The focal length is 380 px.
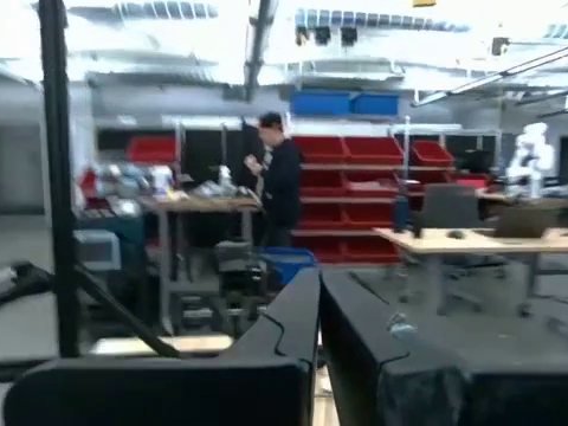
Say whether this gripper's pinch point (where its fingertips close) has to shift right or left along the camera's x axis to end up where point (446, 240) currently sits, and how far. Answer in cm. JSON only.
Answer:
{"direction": "right", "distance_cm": 102.3}

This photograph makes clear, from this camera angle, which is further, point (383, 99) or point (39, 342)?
point (383, 99)

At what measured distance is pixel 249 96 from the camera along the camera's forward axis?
4.689m

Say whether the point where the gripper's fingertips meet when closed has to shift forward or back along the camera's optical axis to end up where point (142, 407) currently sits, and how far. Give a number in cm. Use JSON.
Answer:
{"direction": "back", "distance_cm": 7.4}

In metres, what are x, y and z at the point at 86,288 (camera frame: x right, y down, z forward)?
(-0.418, 0.159, 0.798)

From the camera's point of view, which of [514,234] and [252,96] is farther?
[252,96]

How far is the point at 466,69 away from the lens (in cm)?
462.1

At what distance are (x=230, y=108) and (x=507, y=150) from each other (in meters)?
3.400

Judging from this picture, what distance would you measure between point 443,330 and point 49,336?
285.5 cm

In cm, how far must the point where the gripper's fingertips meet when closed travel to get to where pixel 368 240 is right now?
396.7

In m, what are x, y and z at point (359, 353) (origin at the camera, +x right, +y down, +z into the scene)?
(0.013, 0.024, 0.066)

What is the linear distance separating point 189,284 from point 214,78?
275.8 centimetres

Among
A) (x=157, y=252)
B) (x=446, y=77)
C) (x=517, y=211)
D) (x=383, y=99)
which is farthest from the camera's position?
(x=446, y=77)

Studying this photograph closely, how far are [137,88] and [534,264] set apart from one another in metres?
4.449

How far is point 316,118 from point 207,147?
1.154m

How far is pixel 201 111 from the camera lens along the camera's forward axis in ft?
15.129

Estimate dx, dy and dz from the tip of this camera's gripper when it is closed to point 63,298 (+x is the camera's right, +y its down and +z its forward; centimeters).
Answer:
(-45.7, 15.5, 65.4)

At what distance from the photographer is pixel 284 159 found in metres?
3.193

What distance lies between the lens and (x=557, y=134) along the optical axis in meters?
4.630

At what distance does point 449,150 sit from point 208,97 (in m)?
2.982

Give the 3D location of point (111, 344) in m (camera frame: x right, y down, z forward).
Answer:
(-0.414, 0.317, 0.905)

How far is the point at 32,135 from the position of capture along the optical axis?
4299mm

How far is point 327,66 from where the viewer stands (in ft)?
14.830

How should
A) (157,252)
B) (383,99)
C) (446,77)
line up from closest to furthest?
(157,252), (383,99), (446,77)

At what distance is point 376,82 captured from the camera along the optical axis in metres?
4.629

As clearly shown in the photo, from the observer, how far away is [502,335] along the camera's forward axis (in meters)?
2.795

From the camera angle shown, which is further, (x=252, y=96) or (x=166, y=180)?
(x=252, y=96)
